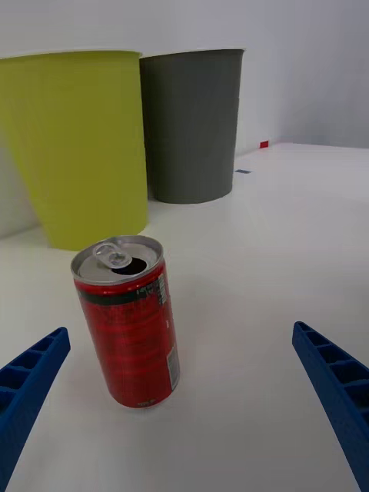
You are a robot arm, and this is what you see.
### Can you tell how far the can is from the camera?
(A) 7.6 centimeters (B) 16.1 centimeters (C) 3.5 centimeters
(B)

### Measure longest side of the can.
(A) 11.0 centimeters (B) 7.0 centimeters
(A)

### For a two-finger grasp, how wide is the can?
(A) 4.9 centimeters (B) 2.2 centimeters (C) 1.0 centimeters (D) 10.5 centimeters
(A)

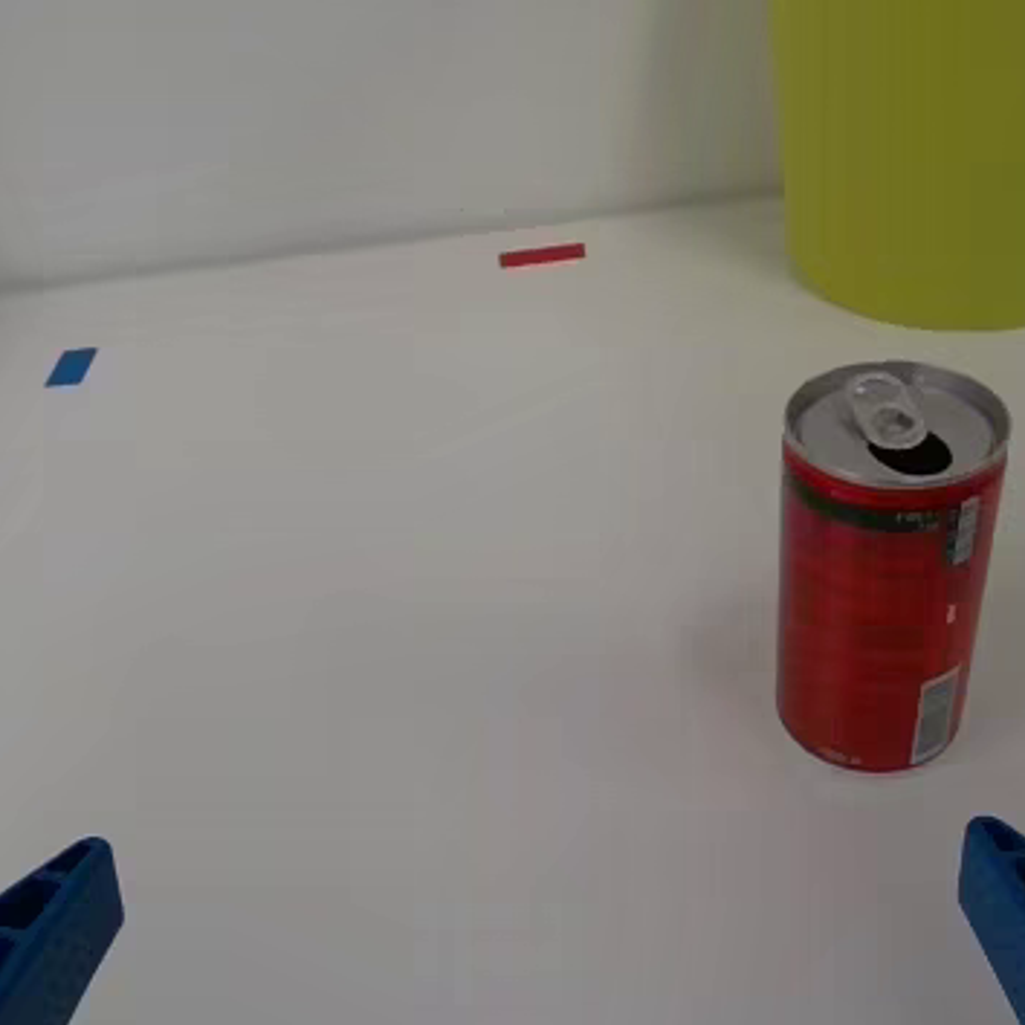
### Can you tell how far the can is from the camera?
(A) 40.2 centimeters (B) 61.0 centimeters (C) 26.6 centimeters
(C)

